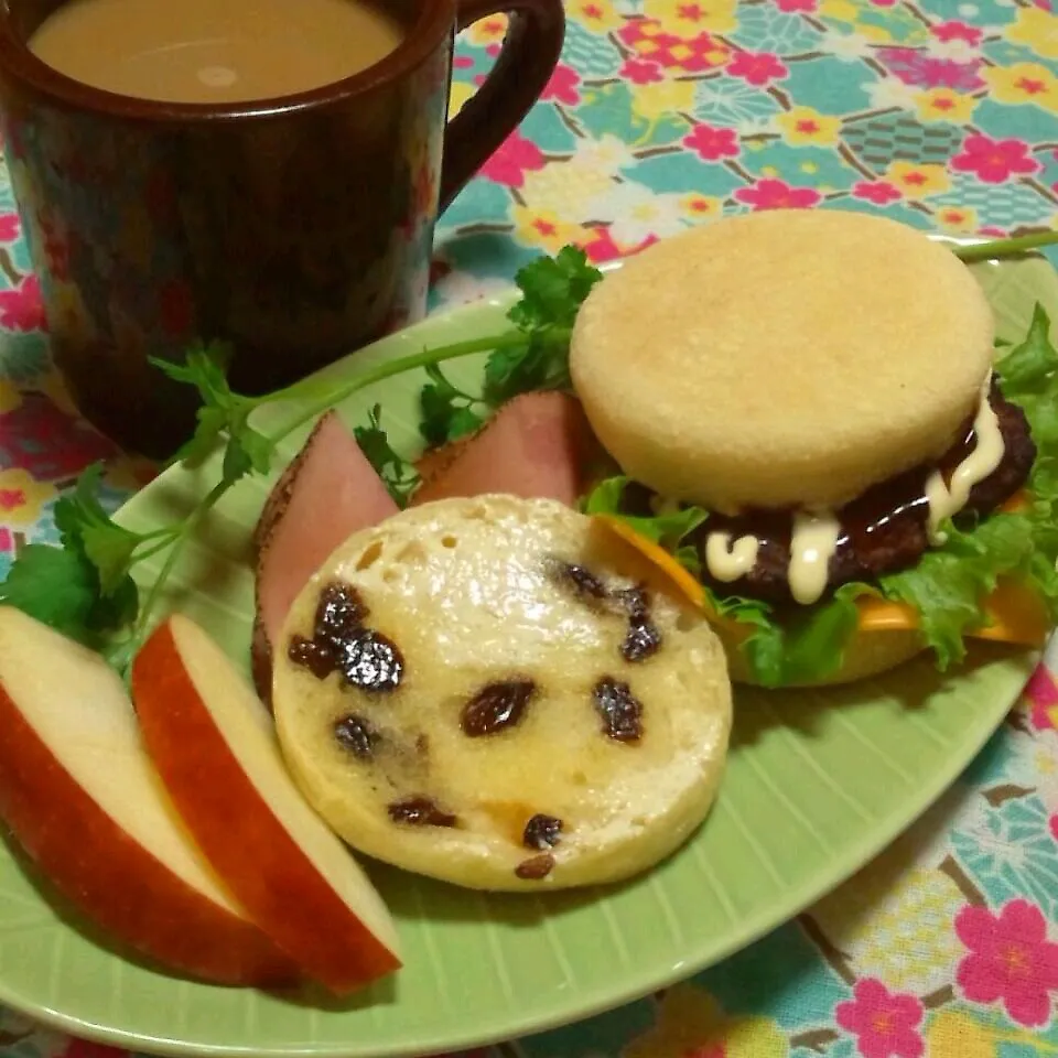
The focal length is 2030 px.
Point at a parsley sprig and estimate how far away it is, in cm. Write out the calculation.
Pixel: (518, 354)
Edge pixels: (432, 444), (589, 266)
Size in the image = √((589 - 432)² + (444 - 266)²) = 237 px
Actual size ≈ 5.3 cm
Distance = focal length × actual size / size in the image = 2030 × 5.3 / 237 = 45.4 cm
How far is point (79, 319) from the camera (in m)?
0.44
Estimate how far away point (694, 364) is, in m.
0.41
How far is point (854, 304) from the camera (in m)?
0.41
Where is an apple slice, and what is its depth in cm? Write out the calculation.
Pixel: (255, 810)
Edge pixels: (149, 641), (364, 982)
Size in the image = √((364 - 149)² + (982 - 641)²) = 403 px
Actual size ≈ 7.1 cm
Distance = focal length × actual size / size in the image = 2030 × 7.1 / 403 = 35.8 cm
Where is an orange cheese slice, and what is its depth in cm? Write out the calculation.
Pixel: (874, 615)
Edge pixels: (596, 522), (1049, 625)
Size in the image = √((1049 - 596)² + (625 - 522)²) = 465 px
Actual size ≈ 9.2 cm
Distance = focal length × actual size / size in the image = 2030 × 9.2 / 465 = 40.2 cm
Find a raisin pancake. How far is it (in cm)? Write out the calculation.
Pixel: (501, 697)
Edge pixels: (280, 644), (723, 753)
Size in the image = √((723 - 280)² + (753 - 644)²) = 456 px
Actual size ≈ 8.7 cm
Distance = focal length × actual size / size in the image = 2030 × 8.7 / 456 = 38.7 cm
